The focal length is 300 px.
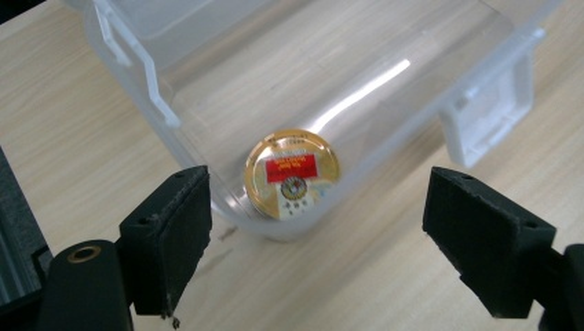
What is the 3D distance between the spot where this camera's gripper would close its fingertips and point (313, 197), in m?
0.10

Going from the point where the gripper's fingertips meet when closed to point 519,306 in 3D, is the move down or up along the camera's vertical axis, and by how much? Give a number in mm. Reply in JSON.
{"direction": "down", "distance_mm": 26}

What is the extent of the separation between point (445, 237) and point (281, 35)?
10.16 inches

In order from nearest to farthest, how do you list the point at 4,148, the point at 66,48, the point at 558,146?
the point at 558,146 → the point at 4,148 → the point at 66,48

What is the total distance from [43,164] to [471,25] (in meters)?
0.41

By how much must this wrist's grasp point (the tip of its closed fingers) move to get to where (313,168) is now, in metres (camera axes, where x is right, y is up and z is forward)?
(0.006, 0.005, 0.102)

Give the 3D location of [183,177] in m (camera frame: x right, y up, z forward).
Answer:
(-0.032, -0.003, 0.088)

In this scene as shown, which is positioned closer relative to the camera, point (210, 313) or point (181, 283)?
point (181, 283)

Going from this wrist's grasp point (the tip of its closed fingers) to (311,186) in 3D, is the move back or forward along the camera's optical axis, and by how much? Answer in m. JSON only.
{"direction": "forward", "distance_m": 0.097}

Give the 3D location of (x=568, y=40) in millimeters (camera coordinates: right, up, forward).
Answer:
(255, 115, 275)

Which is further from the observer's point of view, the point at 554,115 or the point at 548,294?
the point at 554,115

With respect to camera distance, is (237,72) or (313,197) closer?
(313,197)

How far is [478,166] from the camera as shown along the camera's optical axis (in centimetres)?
23.8

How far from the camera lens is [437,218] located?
92mm

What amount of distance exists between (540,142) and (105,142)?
36.8 centimetres

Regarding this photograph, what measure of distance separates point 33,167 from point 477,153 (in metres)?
0.35

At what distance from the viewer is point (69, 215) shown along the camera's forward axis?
241 mm

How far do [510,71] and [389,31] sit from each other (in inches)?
5.33

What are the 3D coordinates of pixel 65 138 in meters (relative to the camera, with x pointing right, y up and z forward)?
(-0.203, 0.024, 0.265)

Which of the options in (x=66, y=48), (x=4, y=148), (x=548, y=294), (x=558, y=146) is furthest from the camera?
(x=66, y=48)

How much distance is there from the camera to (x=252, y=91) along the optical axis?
0.890ft

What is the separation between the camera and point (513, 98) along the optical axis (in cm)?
19.2

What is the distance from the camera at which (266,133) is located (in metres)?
0.26

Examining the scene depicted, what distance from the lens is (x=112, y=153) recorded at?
25.7 cm

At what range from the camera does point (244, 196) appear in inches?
9.36

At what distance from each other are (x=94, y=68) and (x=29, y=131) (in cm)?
8.1

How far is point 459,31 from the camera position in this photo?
0.931 feet
